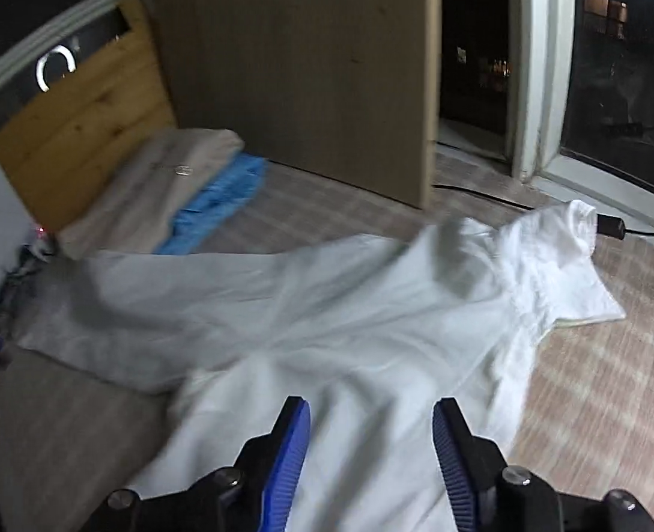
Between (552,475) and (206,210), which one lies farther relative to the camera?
(206,210)

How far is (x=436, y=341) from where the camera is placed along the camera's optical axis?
0.857 feet

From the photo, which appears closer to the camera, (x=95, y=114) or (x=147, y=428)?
(x=147, y=428)

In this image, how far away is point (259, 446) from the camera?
0.283 feet

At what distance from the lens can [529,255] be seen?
10.39 inches

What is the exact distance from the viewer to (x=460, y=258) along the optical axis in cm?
28.8

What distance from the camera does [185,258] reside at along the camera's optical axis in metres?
0.37

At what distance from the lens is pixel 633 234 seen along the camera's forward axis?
0.30m

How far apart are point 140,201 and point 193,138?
0.12 meters

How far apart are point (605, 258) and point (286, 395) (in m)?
0.33

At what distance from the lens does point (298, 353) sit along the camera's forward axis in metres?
0.27

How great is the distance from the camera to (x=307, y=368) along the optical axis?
26.5 centimetres

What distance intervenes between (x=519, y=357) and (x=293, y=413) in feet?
0.66

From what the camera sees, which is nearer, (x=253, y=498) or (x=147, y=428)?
(x=253, y=498)

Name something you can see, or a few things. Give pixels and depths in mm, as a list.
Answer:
- white long-sleeved shirt (345, 324): 283 mm
- beige folded garment (159, 180): 452 mm
- wooden headboard (81, 132): 543 mm

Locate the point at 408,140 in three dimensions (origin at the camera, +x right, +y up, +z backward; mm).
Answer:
(80, 129, -356)

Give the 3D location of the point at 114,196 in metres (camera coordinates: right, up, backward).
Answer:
(-0.331, 0.116, -0.501)

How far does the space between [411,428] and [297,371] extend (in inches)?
3.66
